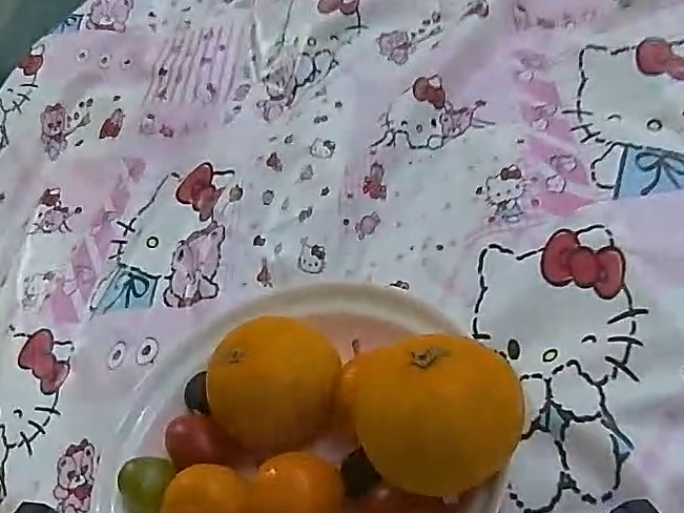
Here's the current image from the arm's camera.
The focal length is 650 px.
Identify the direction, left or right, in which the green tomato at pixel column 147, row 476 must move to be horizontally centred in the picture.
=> right
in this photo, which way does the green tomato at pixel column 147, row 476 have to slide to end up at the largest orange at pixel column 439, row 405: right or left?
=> right
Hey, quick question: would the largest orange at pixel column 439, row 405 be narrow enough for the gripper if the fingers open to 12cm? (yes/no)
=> yes
